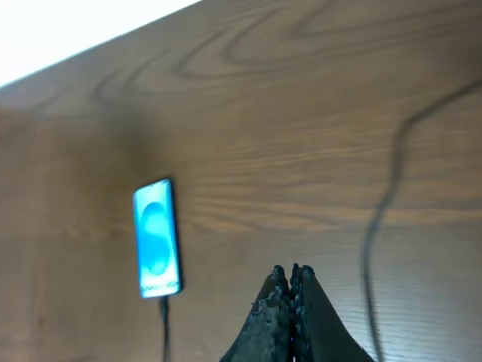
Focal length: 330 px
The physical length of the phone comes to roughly 0.154 m.
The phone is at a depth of 0.464 m.
